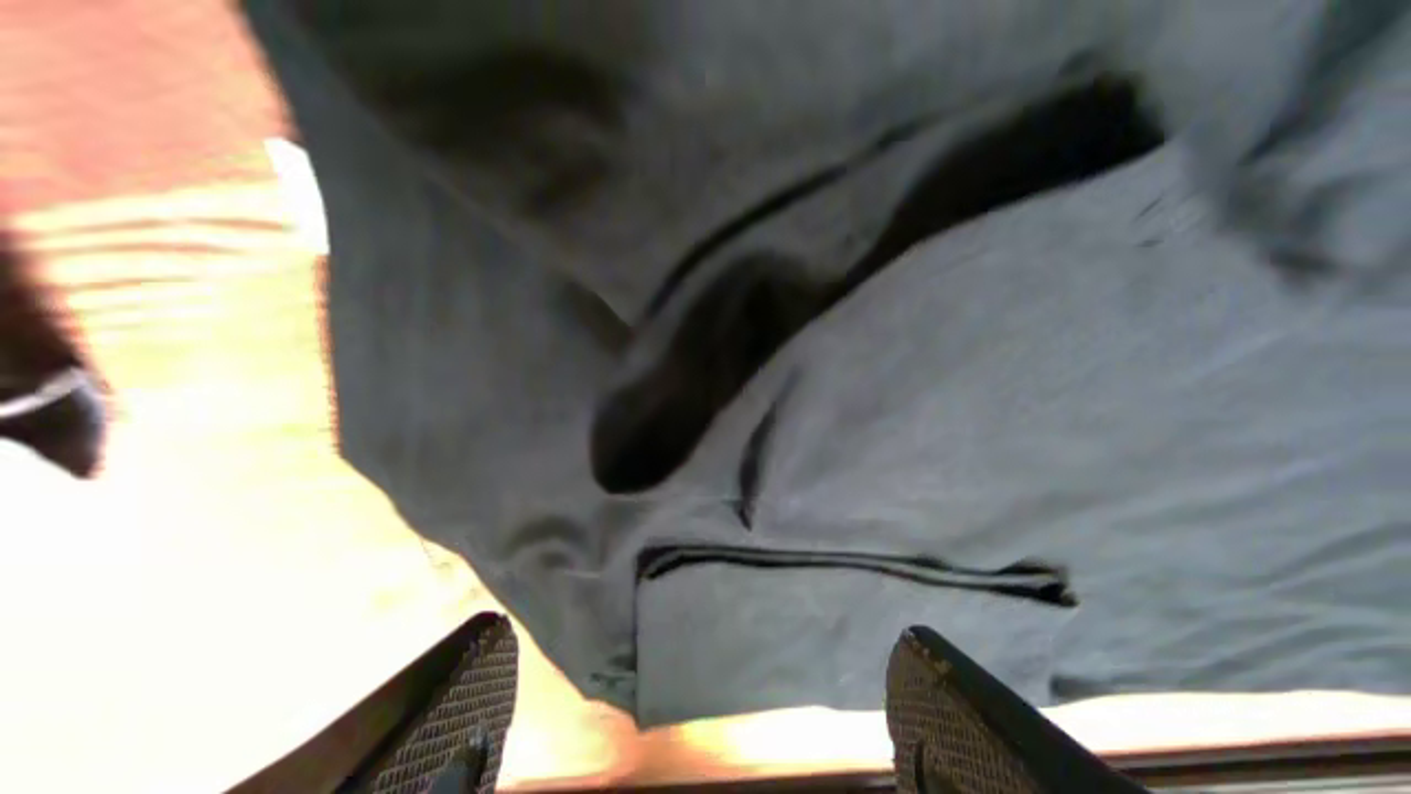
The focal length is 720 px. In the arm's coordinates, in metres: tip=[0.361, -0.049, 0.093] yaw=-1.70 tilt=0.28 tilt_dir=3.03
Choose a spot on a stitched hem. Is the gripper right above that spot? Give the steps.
Stitched hem: at (858, 567)
Where the gripper would land: (707, 242)
Offset right in the picture ≈ 0.057 m
Offset up in the picture ≈ -0.134 m
Picture right, in the arm's axes = (cos(yaw), sin(yaw)) = (cos(-1.70), sin(-1.70)) = (-0.129, -0.992)
Picture up, in the arm's axes = (-sin(yaw), cos(yaw)) = (0.992, -0.129)
Move = offset right * picture right + offset up * picture up = 0.057 * (-0.129, -0.992) + (-0.134) * (0.992, -0.129) = (-0.140, -0.039) m
New position = tip + move = (0.361, -0.049) + (-0.140, -0.039) = (0.221, -0.088) m
Length of the move = sqrt((-0.140)^2 + (-0.039)^2) = 0.145 m
Lined up (within 0.02 m)? 0.145 >= 0.02, so no
